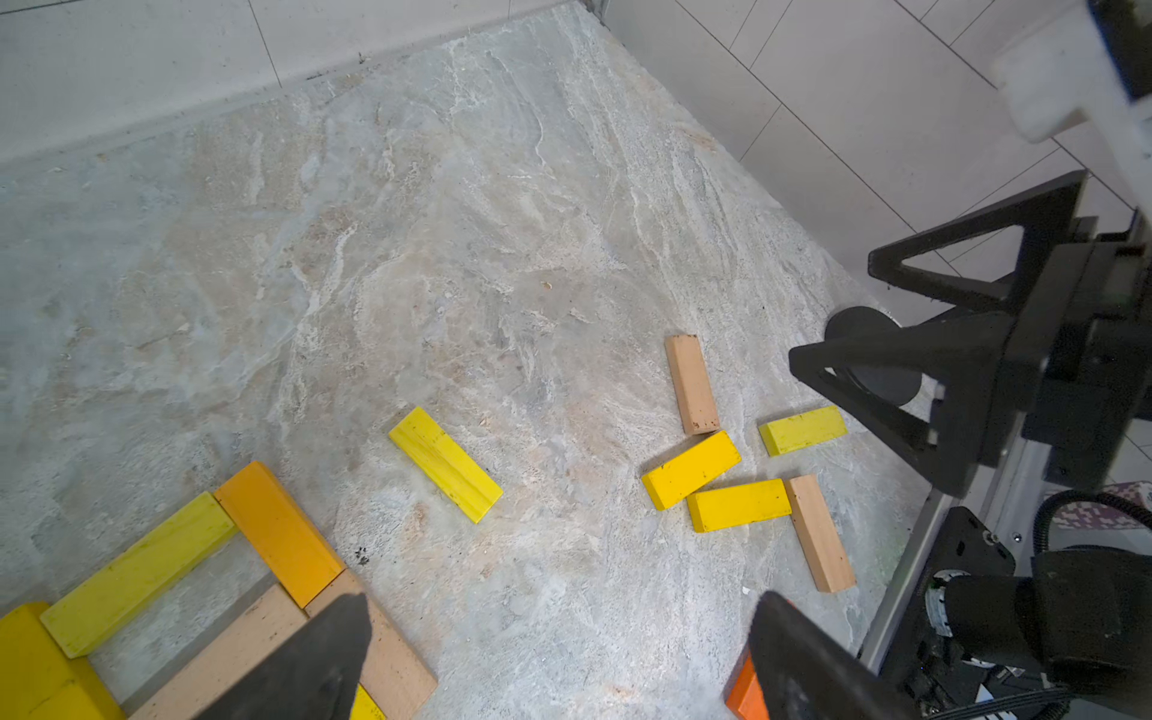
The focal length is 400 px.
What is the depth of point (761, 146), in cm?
55.7
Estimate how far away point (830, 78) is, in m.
0.473
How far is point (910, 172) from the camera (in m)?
0.468
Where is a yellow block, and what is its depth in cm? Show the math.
Location: (434, 451)
Endpoints: (403, 420), (490, 508)
Size in pixels = √((490 − 403)² + (508 − 420)²) = 124 px
Physical size ≈ 8.7 cm
Distance = focal length × physical size ÷ size in pixels = 400 × 8.7 ÷ 124 = 28.1 cm
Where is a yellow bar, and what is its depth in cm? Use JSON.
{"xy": [710, 458], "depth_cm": 34.7}
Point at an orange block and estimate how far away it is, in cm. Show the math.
Location: (254, 498)
Endpoints: (235, 476), (324, 588)
Size in pixels = √((324 − 235)² + (588 − 476)²) = 143 px
Physical size ≈ 8.8 cm
Distance = focal length × physical size ÷ size in pixels = 400 × 8.8 ÷ 143 = 24.6 cm
